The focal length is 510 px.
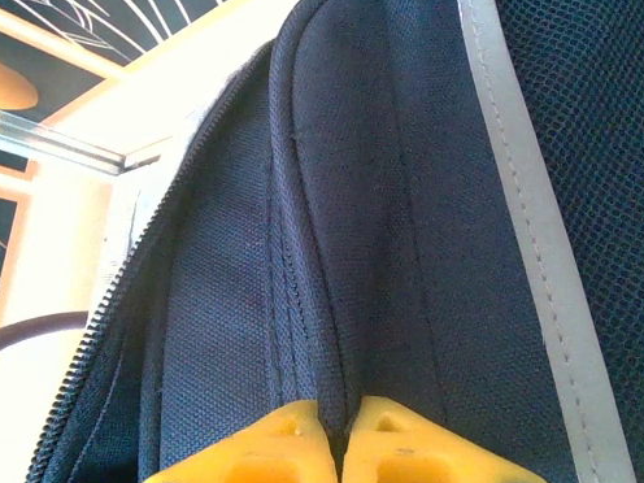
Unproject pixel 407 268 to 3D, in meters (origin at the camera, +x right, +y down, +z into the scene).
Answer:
(0.020, 0.006, 0.120)

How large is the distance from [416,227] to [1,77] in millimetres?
648

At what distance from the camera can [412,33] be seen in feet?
0.437

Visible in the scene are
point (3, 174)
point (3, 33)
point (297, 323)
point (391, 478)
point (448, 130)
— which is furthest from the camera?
point (3, 174)

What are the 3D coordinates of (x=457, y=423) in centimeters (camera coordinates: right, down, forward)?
(2.9, 3.9, 11.0)

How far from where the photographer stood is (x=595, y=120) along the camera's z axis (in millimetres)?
121

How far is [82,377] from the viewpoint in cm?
10.9

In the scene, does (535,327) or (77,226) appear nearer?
(535,327)

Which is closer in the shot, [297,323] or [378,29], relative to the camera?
[297,323]

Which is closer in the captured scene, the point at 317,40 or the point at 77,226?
the point at 317,40

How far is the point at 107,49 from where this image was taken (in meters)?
0.520

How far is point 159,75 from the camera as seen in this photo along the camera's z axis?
0.550 meters

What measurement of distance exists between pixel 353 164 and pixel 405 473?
6.8 cm

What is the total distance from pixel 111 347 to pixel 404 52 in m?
0.101

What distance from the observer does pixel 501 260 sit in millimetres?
118

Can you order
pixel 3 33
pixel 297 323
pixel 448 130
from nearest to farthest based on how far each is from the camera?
pixel 297 323 < pixel 448 130 < pixel 3 33

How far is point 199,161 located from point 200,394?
55 millimetres

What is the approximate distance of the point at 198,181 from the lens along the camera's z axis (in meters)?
0.127

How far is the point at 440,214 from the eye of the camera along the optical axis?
123mm

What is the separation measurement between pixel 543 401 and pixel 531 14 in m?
0.094

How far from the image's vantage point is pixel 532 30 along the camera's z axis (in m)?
0.127

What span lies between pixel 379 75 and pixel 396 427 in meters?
0.086

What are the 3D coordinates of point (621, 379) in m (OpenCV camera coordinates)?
(0.063, 0.029, 0.106)
